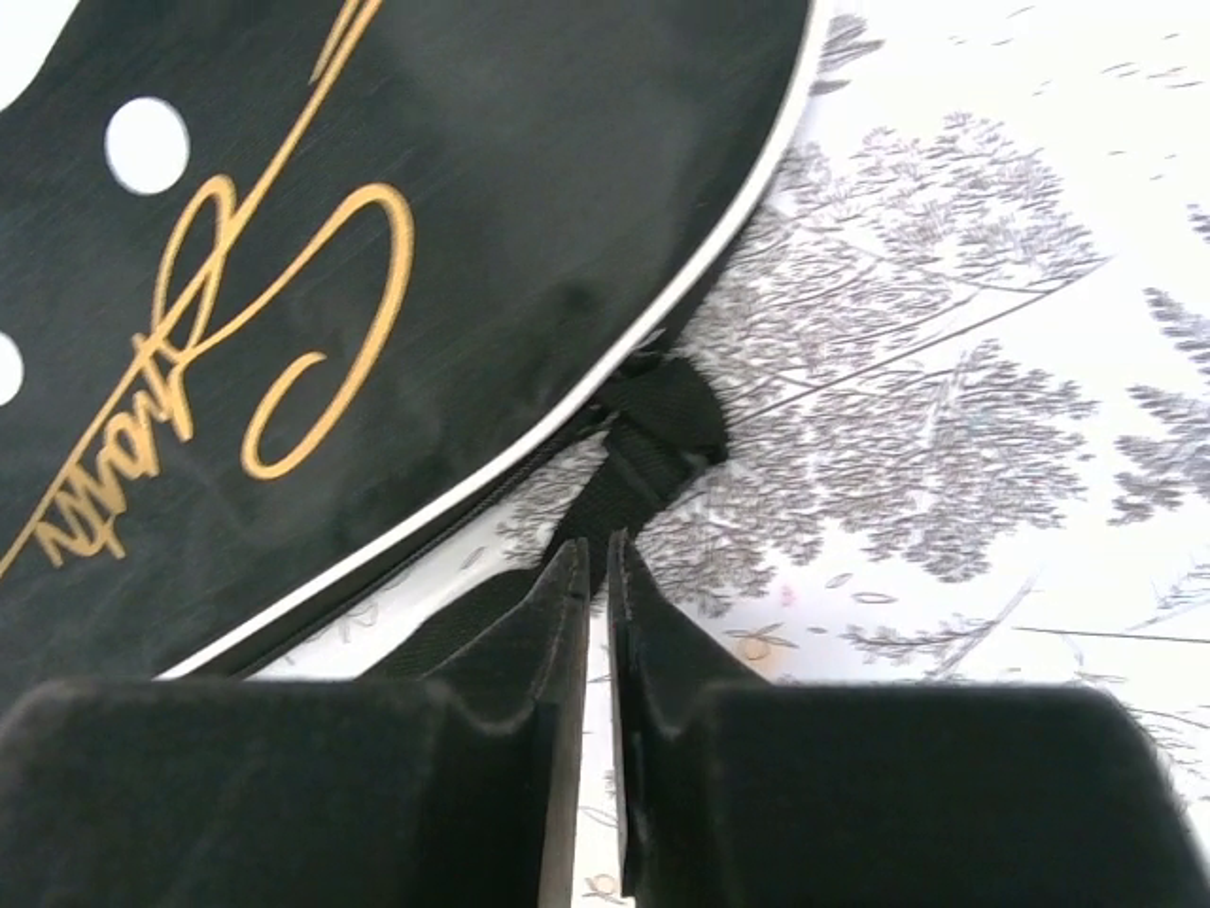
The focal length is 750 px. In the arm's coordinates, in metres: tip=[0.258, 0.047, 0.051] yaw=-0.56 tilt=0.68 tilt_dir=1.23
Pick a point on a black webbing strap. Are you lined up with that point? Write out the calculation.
Black webbing strap: at (666, 436)
Going straight down, the gripper lands at: (626, 508)
Error right in the image ≈ 0.011 m
Error up in the image ≈ 0.021 m
Image right, in the arm's axes = (cos(yaw), sin(yaw)) = (cos(-0.56), sin(-0.56)) = (0.847, -0.531)
Image up, in the arm's axes = (-sin(yaw), cos(yaw)) = (0.531, 0.847)
Move = error right * image right + error up * image up = 0.011 * (0.847, -0.531) + 0.021 * (0.531, 0.847) = (0.020, 0.012) m
New position = tip + move = (0.258, 0.047) + (0.020, 0.012) = (0.278, 0.059) m
Distance to move = sqrt(0.020^2 + 0.012^2) = 0.023 m
Lined up (within 0.02 m)? 0.023 >= 0.02, so no
